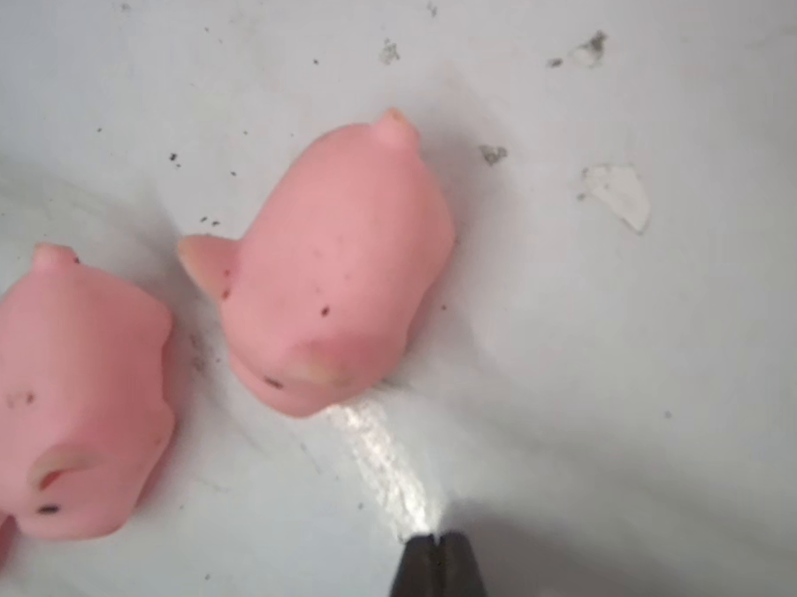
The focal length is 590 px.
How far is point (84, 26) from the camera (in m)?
0.146
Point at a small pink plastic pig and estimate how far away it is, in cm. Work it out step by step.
Position in the image: (321, 287)
Edges: (287, 173), (386, 375)
Size in the image = sqrt((386 - 287)^2 + (375 - 173)^2) = 225 px
Real size ≈ 3.4 cm
Distance = focal length * real size / size in the image = 590 * 3.4 / 225 = 8.9 cm
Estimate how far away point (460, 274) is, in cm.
10.6
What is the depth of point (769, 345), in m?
0.089
